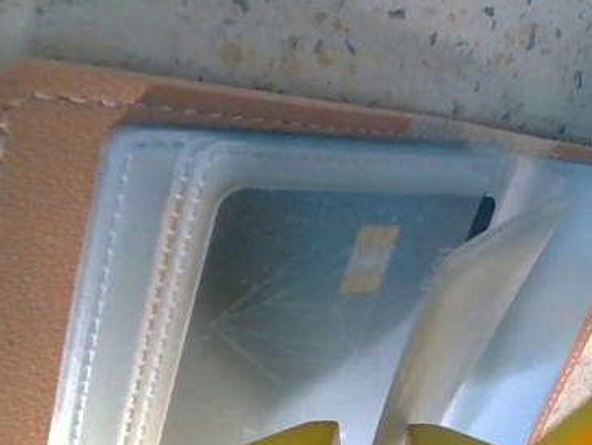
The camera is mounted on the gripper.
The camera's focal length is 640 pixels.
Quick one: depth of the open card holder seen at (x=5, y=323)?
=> 6.9 cm
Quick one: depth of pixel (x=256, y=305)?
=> 8.1 cm
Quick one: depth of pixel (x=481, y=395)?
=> 15.0 cm
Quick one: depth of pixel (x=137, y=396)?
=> 7.8 cm
